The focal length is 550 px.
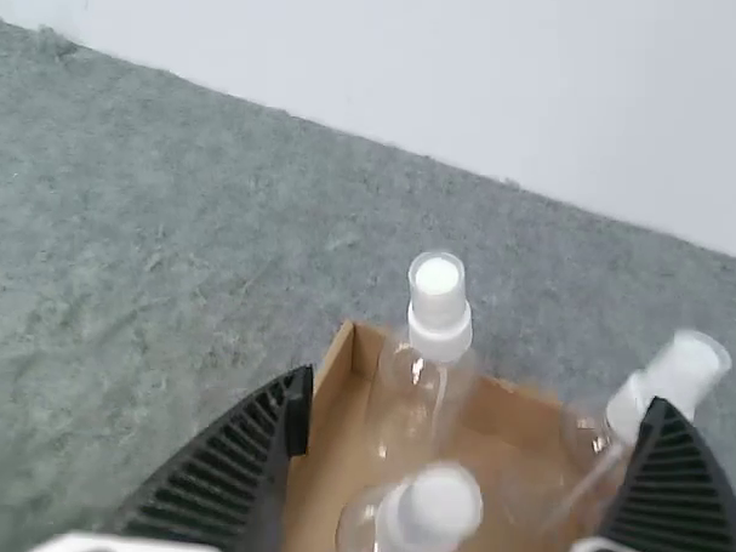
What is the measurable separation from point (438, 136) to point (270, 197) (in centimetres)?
14.9

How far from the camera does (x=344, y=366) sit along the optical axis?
11.34 inches

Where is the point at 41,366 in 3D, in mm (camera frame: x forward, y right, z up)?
(300, -176, -49)

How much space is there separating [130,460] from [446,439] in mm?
160

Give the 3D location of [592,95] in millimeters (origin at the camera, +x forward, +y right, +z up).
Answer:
(386, 159, 128)

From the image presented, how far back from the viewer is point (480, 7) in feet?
1.201

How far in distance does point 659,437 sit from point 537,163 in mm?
369

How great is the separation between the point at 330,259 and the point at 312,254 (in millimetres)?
13

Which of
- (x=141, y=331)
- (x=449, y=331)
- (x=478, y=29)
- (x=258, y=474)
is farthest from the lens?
(x=478, y=29)

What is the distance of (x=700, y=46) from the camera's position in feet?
1.115

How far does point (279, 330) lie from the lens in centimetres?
33.5

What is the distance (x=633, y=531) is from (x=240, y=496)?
0.059 meters

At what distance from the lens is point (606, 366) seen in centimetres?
35.7

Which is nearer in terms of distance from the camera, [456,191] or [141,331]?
[141,331]

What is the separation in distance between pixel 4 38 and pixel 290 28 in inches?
11.23

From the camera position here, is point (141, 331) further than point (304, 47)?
No

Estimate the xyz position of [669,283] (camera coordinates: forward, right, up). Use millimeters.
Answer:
(416, 231, -6)

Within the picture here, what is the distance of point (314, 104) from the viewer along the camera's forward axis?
0.468 m

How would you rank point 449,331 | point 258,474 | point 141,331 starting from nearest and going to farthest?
point 258,474
point 449,331
point 141,331

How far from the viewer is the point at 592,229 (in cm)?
44.3

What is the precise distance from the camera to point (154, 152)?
0.426 m

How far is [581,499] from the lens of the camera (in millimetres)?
277

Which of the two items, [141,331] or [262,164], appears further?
[262,164]
